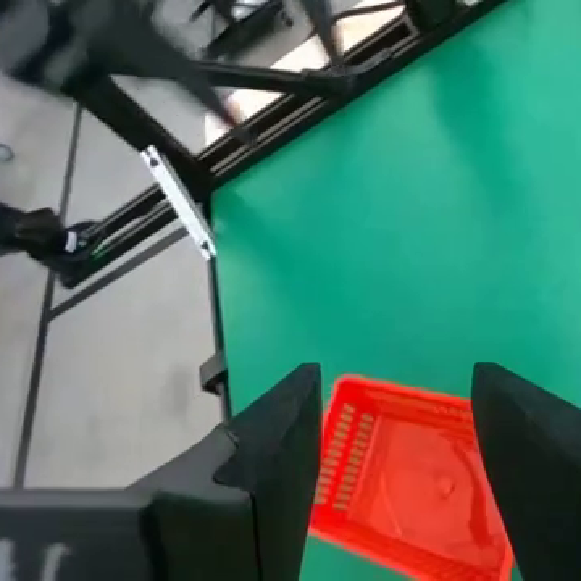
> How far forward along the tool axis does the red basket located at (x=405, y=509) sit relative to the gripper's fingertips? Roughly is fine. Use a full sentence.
Projected onto the approach axis, the distance from the fingertips to the red basket comes to 217 mm.
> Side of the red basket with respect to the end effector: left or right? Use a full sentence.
With the gripper as reference, the red basket sits to the right.
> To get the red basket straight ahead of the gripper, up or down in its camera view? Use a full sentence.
In my own camera frame, to point at the red basket I have to go down.
